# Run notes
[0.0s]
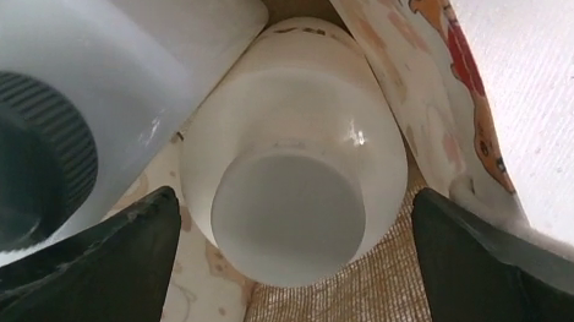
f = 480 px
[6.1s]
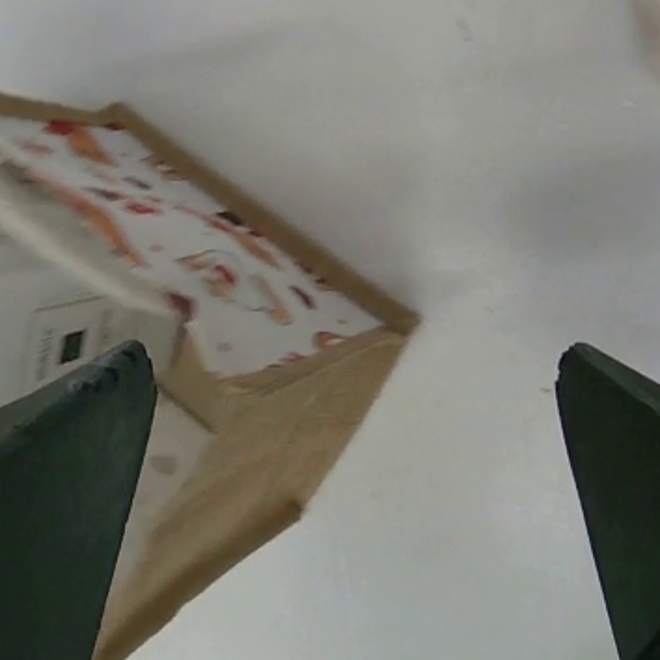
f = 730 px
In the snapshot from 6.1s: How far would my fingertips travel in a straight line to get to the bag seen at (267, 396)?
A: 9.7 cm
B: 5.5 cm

A: 9.7 cm

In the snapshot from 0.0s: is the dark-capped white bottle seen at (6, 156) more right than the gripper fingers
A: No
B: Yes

A: No

